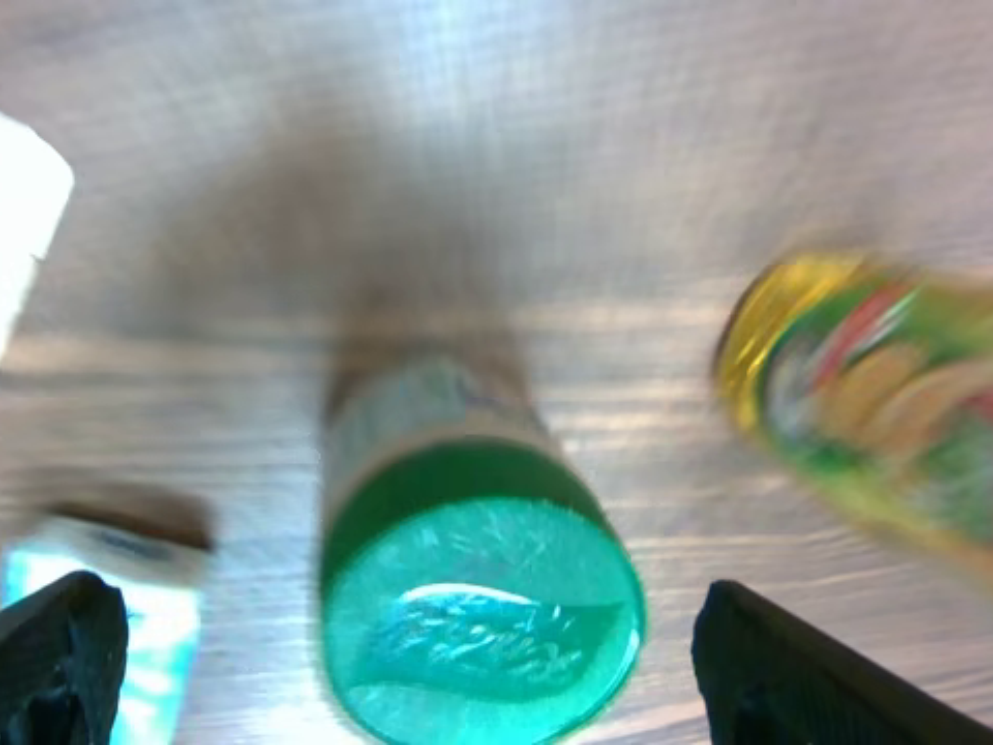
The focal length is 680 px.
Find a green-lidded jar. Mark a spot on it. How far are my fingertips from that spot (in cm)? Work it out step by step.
Where the fingertips would meet: at (394, 612), depth ≈ 9.5 cm
Green-lidded jar: at (485, 592), depth ≈ 12.7 cm
Ahead = object depth − fingertip depth = 12.7 − 9.5 = 3.2 cm
Right of the fingertips ≈ 1.7 cm
Down from the fingertips ≈ 0.8 cm
Straight-line distance = √(ahead² + right² + down²) = √(3.2² + 1.7² + 0.8²) = 3.7 cm
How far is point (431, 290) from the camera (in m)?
0.195
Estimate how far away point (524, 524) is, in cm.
12.5
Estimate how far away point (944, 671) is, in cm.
26.5
